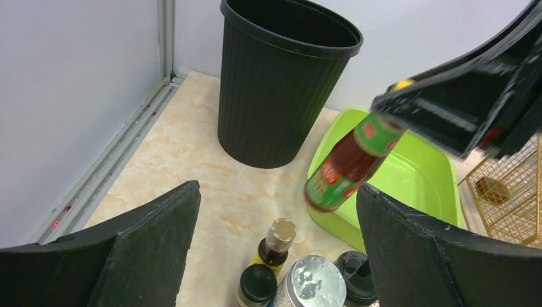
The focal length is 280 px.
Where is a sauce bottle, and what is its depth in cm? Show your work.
Pixel: (348, 163)
Opposite edges: (332, 148), (370, 177)
Span in pixels = √((370 − 332)² + (177 − 148)²) = 48 px
True span ≈ 4.9 cm
Depth = focal length × true span / span in pixels = 280 × 4.9 / 48 = 28.6 cm
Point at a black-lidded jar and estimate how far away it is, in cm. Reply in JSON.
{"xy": [356, 281], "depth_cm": 31.5}
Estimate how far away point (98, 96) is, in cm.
49.1
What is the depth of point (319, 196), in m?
0.323
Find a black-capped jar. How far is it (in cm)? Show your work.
Pixel: (257, 281)
Opposite edges: (239, 285), (277, 285)
Span in pixels = 277 − 239 = 38 px
True span ≈ 4.0 cm
Depth = focal length × true span / span in pixels = 280 × 4.0 / 38 = 29.5 cm
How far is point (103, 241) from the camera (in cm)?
7.1
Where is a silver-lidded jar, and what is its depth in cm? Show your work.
Pixel: (314, 281)
Opposite edges: (282, 281), (344, 281)
Span in pixels = 344 − 282 = 62 px
True span ≈ 6.1 cm
Depth = focal length × true span / span in pixels = 280 × 6.1 / 62 = 27.5 cm
